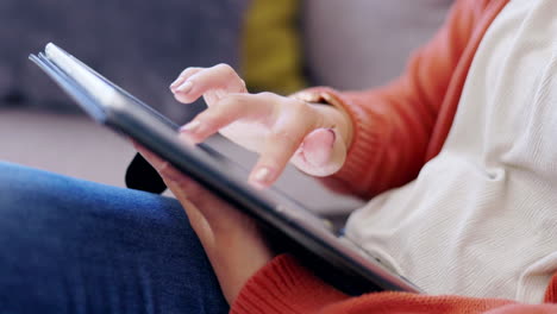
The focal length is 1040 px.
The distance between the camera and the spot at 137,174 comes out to 29.1 inches.
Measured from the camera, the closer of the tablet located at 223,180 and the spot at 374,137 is the tablet located at 223,180.
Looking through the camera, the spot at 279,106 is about 27.5 inches away.
